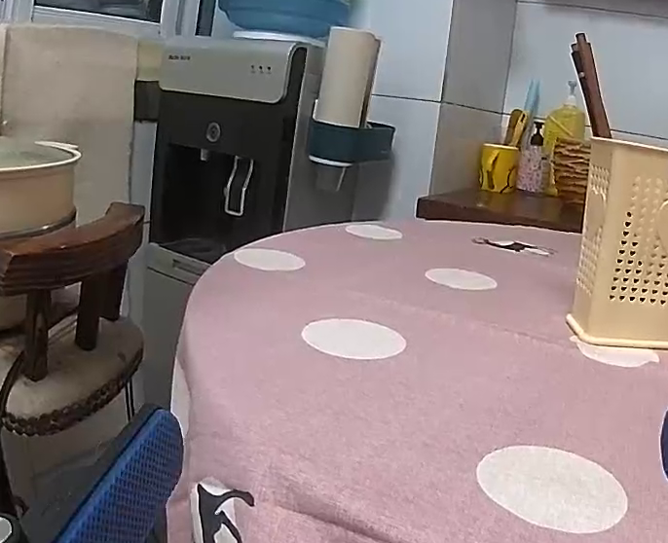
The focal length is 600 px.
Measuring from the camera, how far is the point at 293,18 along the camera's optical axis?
1.026 meters

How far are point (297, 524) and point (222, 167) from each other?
0.921 metres

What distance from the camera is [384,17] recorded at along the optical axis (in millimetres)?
1133

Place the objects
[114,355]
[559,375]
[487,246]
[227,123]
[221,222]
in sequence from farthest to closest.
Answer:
[221,222]
[227,123]
[487,246]
[114,355]
[559,375]

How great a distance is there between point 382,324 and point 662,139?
1.135 m

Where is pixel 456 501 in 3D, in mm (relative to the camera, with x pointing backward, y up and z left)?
(-235, -97, -49)

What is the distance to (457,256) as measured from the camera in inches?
25.88

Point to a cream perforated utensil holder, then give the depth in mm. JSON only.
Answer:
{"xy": [667, 252], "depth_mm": 395}

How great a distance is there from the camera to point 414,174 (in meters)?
1.163

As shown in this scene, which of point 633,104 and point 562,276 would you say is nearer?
point 562,276

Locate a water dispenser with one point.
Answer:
(236,158)

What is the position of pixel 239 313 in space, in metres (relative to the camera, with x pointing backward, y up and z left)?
(-0.429, -0.031, 0.069)

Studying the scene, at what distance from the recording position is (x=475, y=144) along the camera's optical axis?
4.283 ft

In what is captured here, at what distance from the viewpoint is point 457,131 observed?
3.958ft

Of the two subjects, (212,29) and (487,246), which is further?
(212,29)

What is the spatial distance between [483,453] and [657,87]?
4.180ft

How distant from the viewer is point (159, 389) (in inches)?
48.83

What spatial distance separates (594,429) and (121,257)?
0.457 meters

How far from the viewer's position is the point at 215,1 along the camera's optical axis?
117.7cm

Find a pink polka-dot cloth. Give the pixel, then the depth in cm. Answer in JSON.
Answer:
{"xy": [469, 400], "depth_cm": 32.9}
